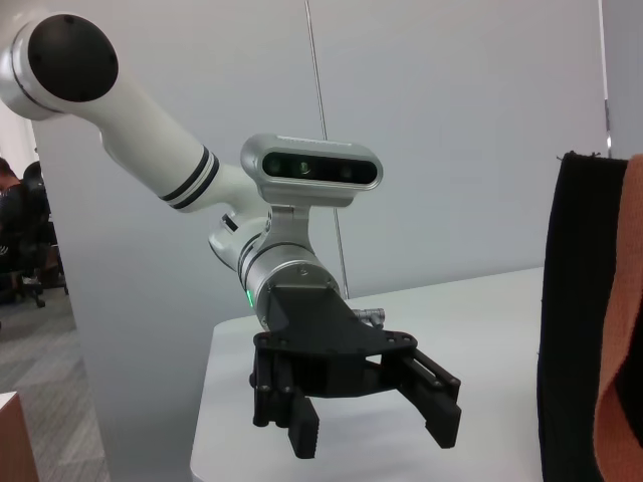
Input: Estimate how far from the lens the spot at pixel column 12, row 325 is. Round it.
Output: 317cm.
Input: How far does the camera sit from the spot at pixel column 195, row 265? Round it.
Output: 88cm.
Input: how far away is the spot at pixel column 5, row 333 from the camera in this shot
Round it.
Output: 304cm.
